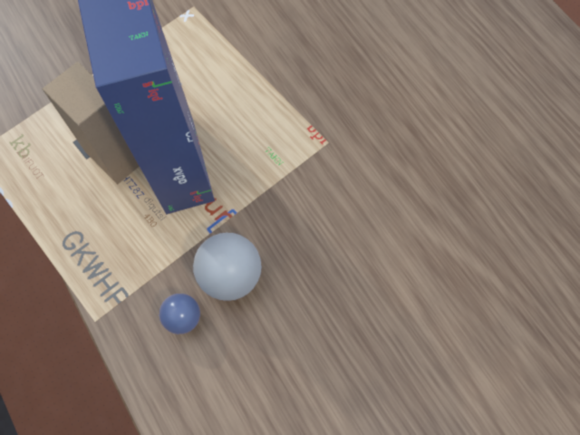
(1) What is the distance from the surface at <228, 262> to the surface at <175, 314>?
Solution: around 2.9 in
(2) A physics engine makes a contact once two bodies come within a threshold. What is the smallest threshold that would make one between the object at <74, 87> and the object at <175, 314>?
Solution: around 6.0 in
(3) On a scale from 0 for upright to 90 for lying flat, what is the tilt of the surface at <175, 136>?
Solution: around 0°
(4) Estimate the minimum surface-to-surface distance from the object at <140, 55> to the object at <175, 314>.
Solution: around 3.8 in
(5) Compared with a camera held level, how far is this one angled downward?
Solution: around 67°
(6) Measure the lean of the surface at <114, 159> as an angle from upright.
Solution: around 0°
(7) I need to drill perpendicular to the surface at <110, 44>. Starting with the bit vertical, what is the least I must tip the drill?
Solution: around 0°
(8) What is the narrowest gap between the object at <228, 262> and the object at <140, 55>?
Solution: around 2.1 in
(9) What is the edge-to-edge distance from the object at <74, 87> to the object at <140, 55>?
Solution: around 0.2 in
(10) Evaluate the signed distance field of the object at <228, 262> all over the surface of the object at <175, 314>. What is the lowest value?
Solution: around 0.5 in
